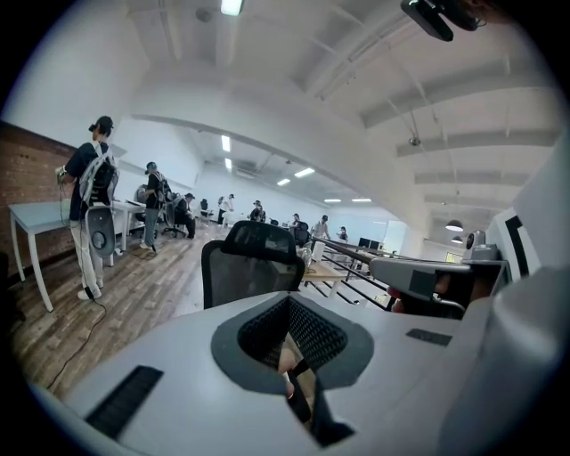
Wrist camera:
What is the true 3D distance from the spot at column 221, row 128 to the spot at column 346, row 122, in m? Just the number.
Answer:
2.128
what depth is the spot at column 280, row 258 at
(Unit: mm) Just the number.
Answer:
660
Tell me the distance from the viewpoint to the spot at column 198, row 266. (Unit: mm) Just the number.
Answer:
1979
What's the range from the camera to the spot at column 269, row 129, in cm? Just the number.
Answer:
158.0
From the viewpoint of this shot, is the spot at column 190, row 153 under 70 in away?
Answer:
Nope
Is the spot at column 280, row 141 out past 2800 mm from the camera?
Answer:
Nope
